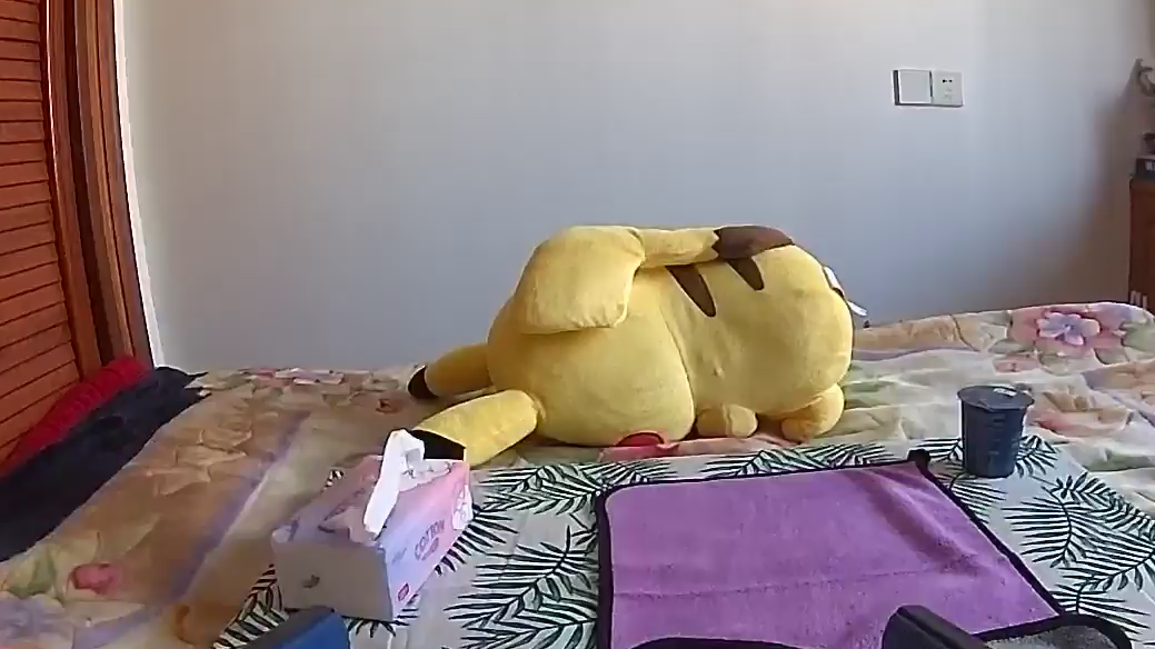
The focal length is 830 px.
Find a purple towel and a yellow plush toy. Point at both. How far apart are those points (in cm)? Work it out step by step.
Purple towel: pixel (803, 558), depth ≈ 54.5 cm
Yellow plush toy: pixel (669, 350), depth ≈ 83.0 cm
Difference across the image ≈ 18.0 cm
Depth difference = 83.0 - 54.5 = 28.5 cm
Straight-line distance = √(difference across the image² + depth difference²) = √(18.0² + 28.5²) = 33.7 cm
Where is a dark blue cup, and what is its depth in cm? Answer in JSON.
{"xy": [988, 431], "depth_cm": 65.2}
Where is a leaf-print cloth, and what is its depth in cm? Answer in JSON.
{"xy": [501, 576], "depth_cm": 55.5}
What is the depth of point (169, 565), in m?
0.58
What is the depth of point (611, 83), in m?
1.71
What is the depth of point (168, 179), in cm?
173.3
